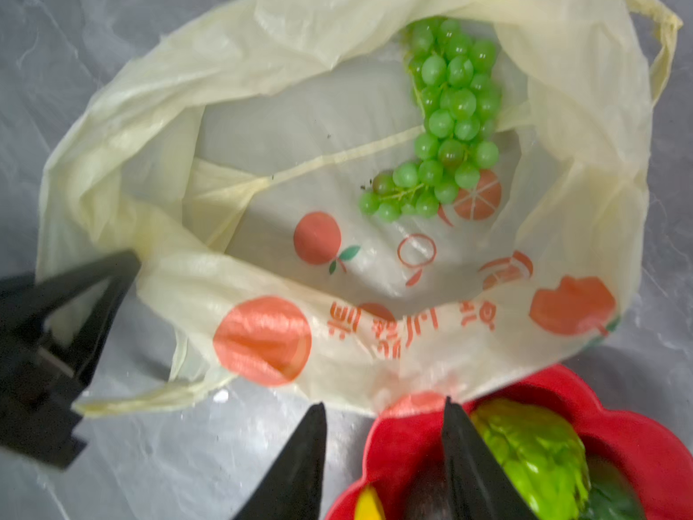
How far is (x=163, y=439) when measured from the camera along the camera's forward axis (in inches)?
11.09

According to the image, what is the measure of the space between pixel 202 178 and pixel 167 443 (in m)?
0.220

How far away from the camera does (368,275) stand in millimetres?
257

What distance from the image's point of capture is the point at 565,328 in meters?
0.136

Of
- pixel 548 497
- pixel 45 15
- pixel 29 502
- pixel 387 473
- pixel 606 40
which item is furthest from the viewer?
pixel 45 15

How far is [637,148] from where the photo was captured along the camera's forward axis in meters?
0.119

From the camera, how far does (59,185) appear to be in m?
0.179

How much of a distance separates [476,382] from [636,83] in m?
0.153

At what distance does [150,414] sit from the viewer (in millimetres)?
286

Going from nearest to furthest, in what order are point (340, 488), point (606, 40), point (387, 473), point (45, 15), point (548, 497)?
point (606, 40) < point (548, 497) < point (387, 473) < point (340, 488) < point (45, 15)

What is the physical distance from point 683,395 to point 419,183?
257 millimetres

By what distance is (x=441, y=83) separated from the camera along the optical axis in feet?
0.699

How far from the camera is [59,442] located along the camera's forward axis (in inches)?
6.62

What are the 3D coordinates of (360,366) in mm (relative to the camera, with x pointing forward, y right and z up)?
(193, 10, -64)

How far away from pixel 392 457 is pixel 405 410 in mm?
67

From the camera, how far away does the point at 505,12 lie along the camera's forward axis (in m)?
0.137

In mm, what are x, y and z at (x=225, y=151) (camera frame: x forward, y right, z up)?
(288, -110, 95)

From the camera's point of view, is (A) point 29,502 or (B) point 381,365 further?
(A) point 29,502

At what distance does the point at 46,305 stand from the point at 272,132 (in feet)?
0.624

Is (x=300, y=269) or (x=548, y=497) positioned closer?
(x=548, y=497)

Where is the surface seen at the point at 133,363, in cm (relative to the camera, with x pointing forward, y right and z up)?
(29.2, -18.6, -8.5)

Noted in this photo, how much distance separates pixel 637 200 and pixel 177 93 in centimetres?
23.7
